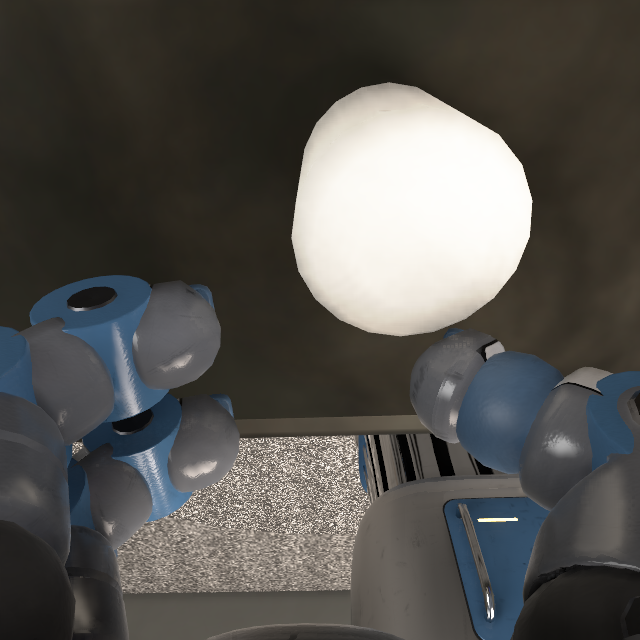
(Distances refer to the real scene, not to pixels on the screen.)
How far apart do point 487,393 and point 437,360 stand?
0.040 ft

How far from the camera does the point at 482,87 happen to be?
114 millimetres

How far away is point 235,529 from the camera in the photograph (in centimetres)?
158.8

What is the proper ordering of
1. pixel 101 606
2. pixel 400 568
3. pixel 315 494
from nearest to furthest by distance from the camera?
1. pixel 101 606
2. pixel 400 568
3. pixel 315 494

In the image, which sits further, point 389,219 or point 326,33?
point 326,33

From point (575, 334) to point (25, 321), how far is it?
0.18 m

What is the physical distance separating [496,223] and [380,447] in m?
0.59

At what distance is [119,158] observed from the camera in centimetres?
12.3

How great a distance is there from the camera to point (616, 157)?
12.2cm

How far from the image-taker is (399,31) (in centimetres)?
10.8

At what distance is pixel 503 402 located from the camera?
8.4 cm

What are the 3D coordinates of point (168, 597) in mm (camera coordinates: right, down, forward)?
(-580, 1063, 1784)

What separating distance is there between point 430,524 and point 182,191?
0.40m

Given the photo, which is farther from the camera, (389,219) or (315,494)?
(315,494)

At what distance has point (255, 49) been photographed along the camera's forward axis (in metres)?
0.11

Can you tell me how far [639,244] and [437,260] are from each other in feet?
0.30

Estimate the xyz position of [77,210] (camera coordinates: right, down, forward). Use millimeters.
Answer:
(-68, -31, 130)

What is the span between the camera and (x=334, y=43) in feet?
0.36

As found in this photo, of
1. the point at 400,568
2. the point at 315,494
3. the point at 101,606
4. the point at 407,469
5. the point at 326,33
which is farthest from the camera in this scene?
the point at 315,494

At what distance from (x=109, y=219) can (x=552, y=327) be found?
139 mm

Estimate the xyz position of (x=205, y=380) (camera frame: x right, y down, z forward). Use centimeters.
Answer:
(-4.0, 2.1, 16.2)

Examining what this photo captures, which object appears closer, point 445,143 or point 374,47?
point 445,143

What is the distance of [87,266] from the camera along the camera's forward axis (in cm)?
13.9
